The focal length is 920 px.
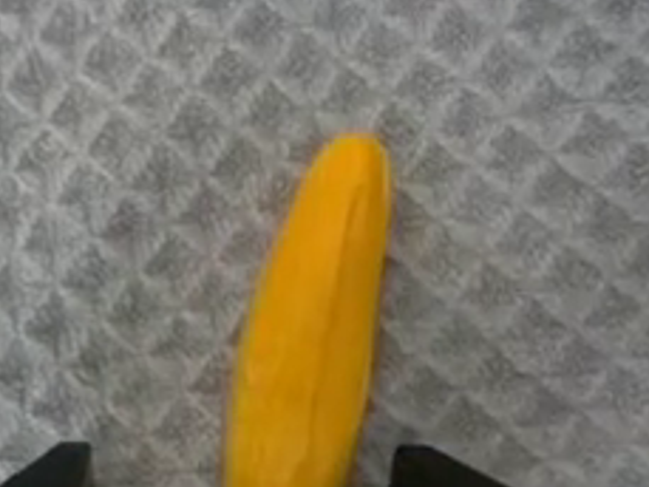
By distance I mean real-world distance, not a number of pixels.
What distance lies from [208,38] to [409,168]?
3.0 cm

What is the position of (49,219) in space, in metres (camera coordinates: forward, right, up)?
(0.112, -0.035, 0.003)

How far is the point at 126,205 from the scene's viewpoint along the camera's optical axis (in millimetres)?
114

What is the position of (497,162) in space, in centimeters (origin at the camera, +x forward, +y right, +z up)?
(12.0, 2.0, 1.0)

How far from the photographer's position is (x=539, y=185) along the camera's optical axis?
12.0 centimetres

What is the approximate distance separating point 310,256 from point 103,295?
26 millimetres

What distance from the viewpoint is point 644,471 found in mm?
115

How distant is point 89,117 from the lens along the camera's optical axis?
114 mm

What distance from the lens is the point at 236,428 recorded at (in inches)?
4.15

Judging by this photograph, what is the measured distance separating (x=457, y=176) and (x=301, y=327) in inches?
1.13

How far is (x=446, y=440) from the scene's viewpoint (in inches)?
4.50

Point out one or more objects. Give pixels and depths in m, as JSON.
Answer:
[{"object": "long yellow toy fruit", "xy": [296, 420], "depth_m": 0.104}]

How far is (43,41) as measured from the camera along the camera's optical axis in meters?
0.12

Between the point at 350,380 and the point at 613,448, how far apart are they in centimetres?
3.3

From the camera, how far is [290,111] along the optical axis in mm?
118
